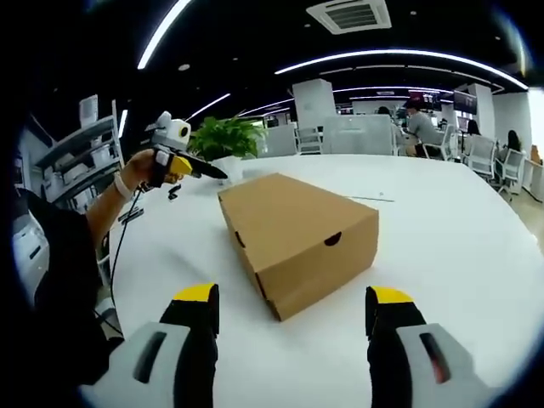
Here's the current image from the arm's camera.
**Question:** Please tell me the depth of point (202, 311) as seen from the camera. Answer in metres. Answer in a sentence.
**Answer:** From where the picture was taken, point (202, 311) is about 0.072 metres away.

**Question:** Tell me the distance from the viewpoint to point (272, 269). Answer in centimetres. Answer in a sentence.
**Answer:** Along the camera's viewing axis, point (272, 269) is 14.9 centimetres out.

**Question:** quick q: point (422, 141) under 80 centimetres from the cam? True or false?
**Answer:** false

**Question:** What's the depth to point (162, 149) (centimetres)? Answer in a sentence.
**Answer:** In this image, the depth of point (162, 149) is roughly 26.1 centimetres.

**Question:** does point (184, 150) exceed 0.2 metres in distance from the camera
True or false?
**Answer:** true

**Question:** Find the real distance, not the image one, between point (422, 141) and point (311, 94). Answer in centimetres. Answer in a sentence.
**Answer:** The direct distance between point (422, 141) and point (311, 94) works out to 388.9 centimetres.

